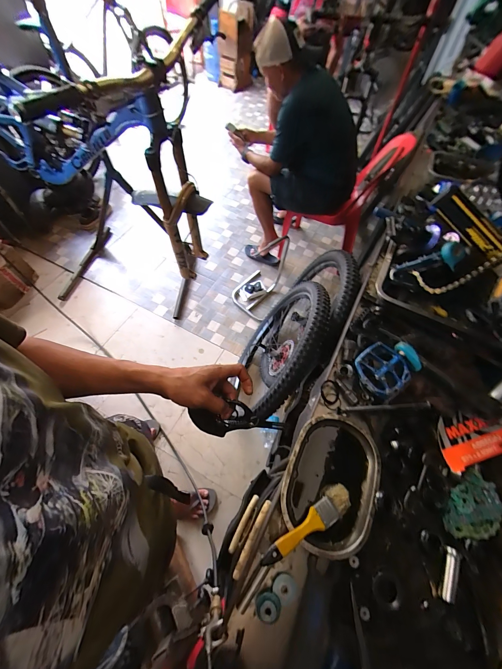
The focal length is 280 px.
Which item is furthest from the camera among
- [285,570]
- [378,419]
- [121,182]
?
[121,182]

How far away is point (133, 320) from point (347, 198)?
1359 mm

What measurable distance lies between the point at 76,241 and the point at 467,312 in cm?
213.8

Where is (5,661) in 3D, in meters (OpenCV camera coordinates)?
(-0.139, 0.186, 0.157)

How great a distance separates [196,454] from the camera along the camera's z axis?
50.34 inches

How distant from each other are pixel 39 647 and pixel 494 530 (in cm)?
60.0

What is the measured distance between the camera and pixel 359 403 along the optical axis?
0.566 m

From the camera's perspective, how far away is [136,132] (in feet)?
7.029

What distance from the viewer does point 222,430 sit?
0.492 meters

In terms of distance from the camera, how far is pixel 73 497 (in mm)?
251

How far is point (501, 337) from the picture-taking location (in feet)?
1.834

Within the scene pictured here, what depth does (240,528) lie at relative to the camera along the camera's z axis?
2.350ft

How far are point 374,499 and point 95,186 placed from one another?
8.081ft

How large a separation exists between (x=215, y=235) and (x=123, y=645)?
200.5 centimetres

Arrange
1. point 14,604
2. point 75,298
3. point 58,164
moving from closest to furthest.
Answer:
point 14,604, point 58,164, point 75,298

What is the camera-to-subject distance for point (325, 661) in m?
0.388

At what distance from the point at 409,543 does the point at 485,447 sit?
22.7 centimetres

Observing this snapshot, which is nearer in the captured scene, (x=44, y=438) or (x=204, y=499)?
(x=44, y=438)

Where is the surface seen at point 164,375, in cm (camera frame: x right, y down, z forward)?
(-12.7, 6.0, 40.5)

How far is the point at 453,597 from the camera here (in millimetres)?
412

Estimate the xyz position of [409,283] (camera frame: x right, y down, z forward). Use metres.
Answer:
(0.361, -0.117, 0.628)

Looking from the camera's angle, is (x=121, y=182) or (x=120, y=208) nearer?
(x=121, y=182)

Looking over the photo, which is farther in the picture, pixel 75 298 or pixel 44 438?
pixel 75 298
